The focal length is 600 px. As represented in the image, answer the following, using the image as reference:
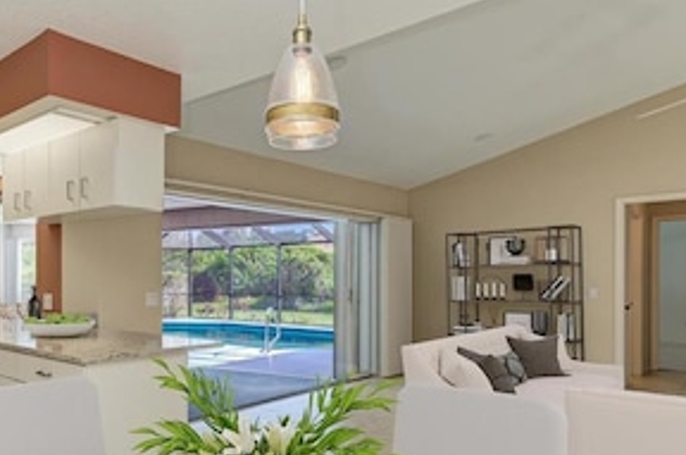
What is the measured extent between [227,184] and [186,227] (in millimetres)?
4691

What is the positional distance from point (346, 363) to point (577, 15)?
15.2 ft

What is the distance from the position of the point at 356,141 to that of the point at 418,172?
5.62 ft

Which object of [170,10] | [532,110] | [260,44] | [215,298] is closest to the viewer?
[170,10]

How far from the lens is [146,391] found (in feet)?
9.87

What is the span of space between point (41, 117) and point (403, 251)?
18.9 feet

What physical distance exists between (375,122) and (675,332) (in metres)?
6.07

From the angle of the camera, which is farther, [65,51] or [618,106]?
[618,106]

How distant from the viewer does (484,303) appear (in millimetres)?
7908

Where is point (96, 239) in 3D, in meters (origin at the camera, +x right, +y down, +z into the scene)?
(-1.80, 0.09, 4.08)

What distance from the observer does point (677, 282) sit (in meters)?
9.52

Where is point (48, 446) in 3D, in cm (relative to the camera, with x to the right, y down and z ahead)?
(-93, 69, 171)

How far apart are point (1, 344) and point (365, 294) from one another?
5.21 m

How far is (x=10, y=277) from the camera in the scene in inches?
195

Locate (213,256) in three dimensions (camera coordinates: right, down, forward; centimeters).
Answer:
(-253, 56, 1106)

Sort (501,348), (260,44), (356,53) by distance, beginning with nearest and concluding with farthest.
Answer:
(260,44), (356,53), (501,348)

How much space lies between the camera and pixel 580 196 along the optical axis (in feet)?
24.4

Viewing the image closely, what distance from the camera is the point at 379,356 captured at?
764 centimetres

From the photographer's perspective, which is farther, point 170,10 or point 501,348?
point 501,348

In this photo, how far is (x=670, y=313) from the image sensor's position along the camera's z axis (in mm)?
9481

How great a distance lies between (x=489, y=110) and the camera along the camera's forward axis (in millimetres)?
6330

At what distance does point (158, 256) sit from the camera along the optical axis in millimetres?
4413
